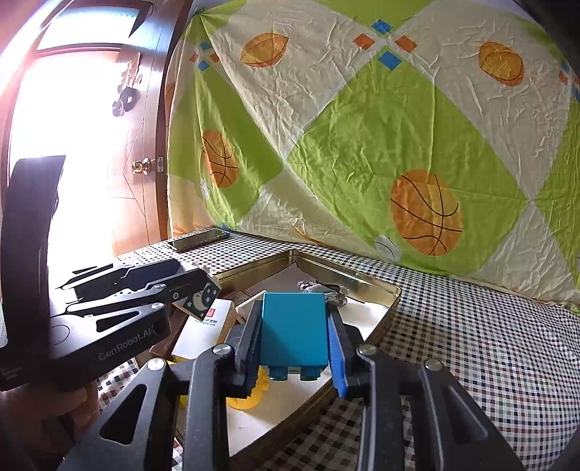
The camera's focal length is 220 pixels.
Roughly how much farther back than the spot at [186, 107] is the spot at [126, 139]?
166 millimetres

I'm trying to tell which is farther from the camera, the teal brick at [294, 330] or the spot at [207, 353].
The teal brick at [294, 330]

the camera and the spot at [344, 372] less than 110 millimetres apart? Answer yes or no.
Yes

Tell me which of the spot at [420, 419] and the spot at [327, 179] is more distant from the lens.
The spot at [327, 179]

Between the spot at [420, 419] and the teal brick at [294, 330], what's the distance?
69 millimetres

